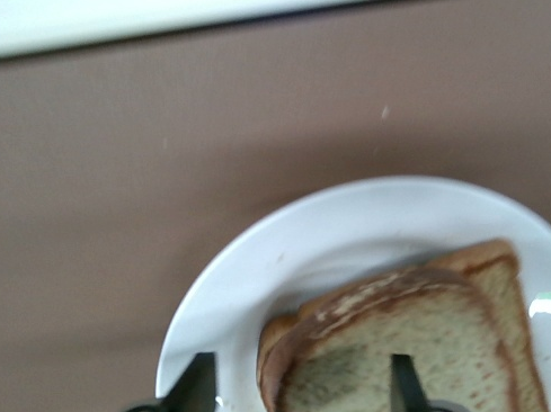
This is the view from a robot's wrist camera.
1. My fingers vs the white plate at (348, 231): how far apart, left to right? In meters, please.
Right 0.017 m
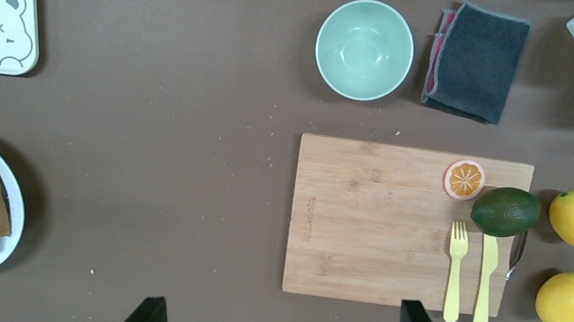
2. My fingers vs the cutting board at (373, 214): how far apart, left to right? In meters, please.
Right 0.101 m
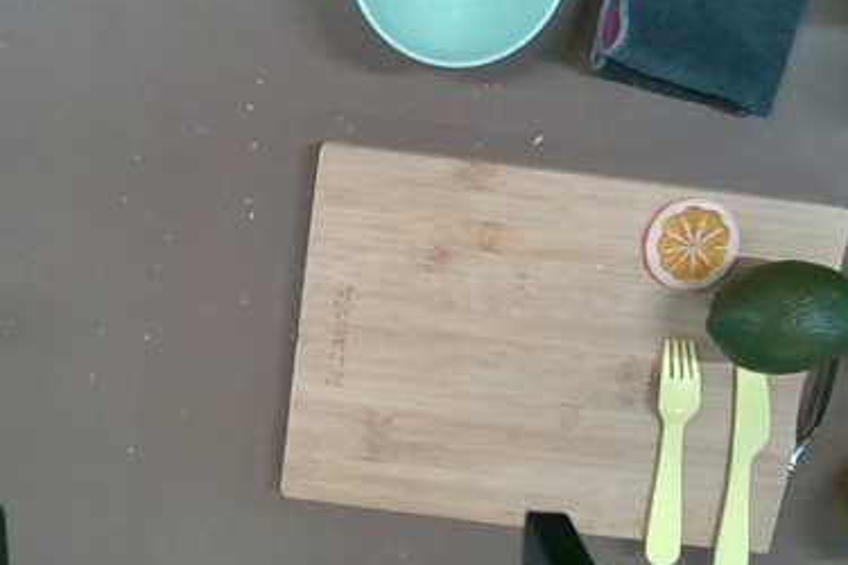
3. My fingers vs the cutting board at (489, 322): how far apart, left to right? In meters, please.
Right 0.114 m
